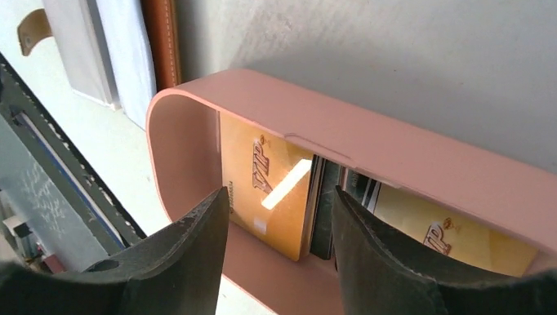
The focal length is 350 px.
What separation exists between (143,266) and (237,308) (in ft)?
0.818

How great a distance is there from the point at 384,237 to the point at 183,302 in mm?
52

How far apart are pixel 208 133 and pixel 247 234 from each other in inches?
2.41

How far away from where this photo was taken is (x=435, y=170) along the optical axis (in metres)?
0.102

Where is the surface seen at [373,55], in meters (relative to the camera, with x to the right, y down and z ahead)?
(0.035, -0.038, 0.129)

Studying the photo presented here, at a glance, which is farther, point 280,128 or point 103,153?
point 103,153

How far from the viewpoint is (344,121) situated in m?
0.125

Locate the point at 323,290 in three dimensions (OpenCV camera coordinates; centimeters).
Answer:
(2.3, 6.7, 17.8)

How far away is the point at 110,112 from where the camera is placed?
11.16 inches

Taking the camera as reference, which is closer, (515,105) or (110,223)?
(515,105)

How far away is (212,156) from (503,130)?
14.1 centimetres

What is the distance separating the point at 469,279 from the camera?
0.060m

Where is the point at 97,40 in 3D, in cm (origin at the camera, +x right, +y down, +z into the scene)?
(-11.5, -7.5, 22.3)

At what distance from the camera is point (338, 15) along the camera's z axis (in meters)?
0.130

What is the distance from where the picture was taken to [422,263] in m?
0.073

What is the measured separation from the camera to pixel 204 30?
177 mm

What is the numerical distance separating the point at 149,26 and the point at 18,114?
365 mm

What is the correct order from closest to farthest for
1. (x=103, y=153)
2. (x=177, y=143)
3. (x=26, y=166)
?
1. (x=177, y=143)
2. (x=103, y=153)
3. (x=26, y=166)

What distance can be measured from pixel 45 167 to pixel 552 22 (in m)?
0.531

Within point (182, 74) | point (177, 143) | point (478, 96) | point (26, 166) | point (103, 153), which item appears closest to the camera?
point (478, 96)

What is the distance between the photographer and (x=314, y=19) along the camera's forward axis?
13.7 cm

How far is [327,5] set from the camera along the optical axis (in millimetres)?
131

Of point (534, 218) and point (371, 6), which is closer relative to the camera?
point (534, 218)
